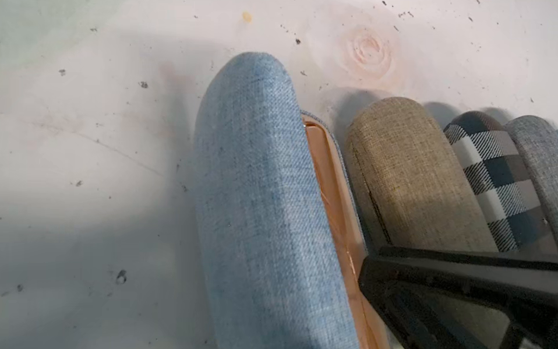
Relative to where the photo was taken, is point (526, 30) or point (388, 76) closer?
point (388, 76)

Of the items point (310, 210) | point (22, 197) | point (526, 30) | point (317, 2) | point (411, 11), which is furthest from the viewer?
point (526, 30)

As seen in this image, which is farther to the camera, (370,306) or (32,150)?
(370,306)

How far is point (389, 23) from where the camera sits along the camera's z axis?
278 millimetres

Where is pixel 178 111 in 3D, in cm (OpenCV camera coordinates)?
(-4.5, -2.7, 18.4)

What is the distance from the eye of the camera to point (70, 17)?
0.573ft

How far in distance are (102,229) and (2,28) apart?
0.274 ft

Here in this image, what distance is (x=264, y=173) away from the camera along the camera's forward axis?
10.8cm

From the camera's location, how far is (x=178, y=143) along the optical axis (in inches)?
7.07

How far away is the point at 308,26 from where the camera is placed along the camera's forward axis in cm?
23.9

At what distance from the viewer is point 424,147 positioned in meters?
0.201

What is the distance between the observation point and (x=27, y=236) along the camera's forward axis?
5.73 inches

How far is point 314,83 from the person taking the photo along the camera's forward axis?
227mm

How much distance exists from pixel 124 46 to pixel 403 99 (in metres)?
0.144

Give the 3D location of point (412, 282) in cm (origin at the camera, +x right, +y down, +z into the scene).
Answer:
(5.5, 4.2, 15.8)

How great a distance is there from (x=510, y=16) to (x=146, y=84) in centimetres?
37.1

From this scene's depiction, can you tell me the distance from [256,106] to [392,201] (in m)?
0.104

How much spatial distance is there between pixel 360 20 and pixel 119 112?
0.170 meters

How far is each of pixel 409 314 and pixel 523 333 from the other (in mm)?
42

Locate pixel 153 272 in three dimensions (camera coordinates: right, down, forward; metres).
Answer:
(-0.049, 0.036, 0.160)

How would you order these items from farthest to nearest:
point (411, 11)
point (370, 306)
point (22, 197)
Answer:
point (411, 11) → point (370, 306) → point (22, 197)

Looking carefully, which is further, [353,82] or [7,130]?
[353,82]

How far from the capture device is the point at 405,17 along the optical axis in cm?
28.9
